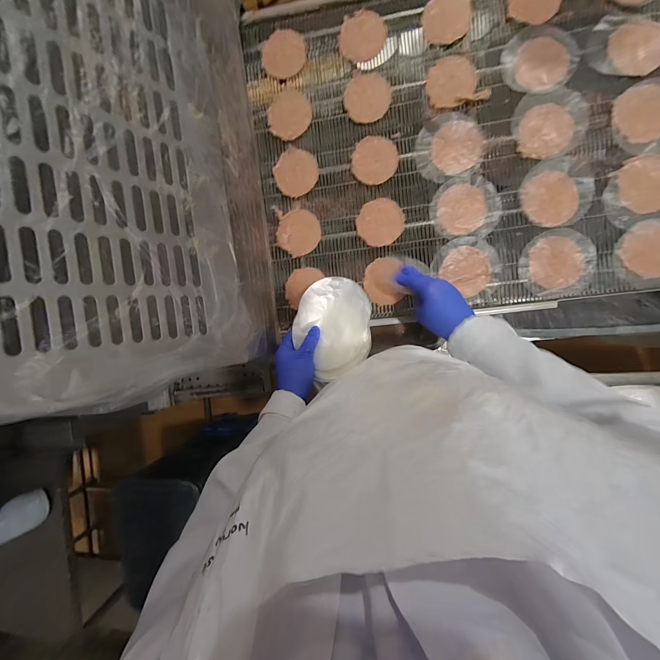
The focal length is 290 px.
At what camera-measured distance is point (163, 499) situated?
4.874ft

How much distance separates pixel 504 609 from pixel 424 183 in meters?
0.594

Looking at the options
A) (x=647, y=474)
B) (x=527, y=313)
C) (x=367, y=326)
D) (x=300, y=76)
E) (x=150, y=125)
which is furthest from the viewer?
(x=527, y=313)

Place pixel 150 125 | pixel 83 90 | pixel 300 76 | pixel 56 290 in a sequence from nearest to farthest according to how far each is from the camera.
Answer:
1. pixel 56 290
2. pixel 83 90
3. pixel 150 125
4. pixel 300 76

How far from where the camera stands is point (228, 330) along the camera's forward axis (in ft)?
1.283

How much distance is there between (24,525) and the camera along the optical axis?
95.0 centimetres

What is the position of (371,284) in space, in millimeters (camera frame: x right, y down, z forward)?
(79, -88, 569)

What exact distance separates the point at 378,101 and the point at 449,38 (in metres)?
0.161

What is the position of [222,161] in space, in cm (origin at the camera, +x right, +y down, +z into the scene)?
(-14.8, -23.1, 40.3)

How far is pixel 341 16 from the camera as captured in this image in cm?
55.6

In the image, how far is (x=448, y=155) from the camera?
546mm

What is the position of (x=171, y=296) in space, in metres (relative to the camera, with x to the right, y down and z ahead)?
(-0.182, -0.039, 0.338)

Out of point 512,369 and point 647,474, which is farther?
point 512,369

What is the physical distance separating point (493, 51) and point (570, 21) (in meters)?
0.135

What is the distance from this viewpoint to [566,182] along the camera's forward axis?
0.519 m

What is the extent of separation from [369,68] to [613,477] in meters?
0.704

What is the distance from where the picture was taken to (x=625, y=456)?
0.151 meters

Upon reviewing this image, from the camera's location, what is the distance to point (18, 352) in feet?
0.784

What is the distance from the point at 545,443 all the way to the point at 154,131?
0.464 meters

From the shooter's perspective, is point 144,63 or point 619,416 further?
point 144,63

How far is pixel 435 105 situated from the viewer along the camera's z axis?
0.544 m

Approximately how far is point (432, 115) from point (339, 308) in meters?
0.404

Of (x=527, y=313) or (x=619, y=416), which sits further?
(x=527, y=313)
